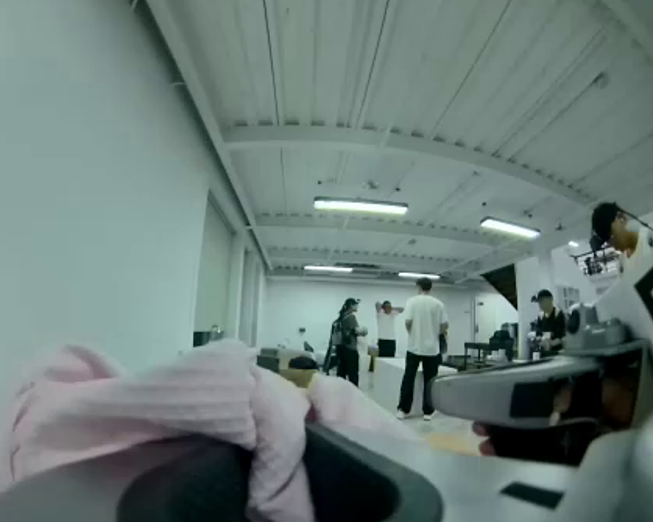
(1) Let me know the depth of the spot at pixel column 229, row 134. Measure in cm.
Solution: Approximately 194.9 cm.
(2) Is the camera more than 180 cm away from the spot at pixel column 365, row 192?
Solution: Yes.
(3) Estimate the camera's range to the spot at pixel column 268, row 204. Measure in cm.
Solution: Approximately 323.8 cm.
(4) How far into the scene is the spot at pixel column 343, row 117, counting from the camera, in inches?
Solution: Approximately 79.3 in.
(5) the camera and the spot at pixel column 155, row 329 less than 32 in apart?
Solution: No.
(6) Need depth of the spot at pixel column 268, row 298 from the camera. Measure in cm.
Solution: Approximately 430.8 cm.
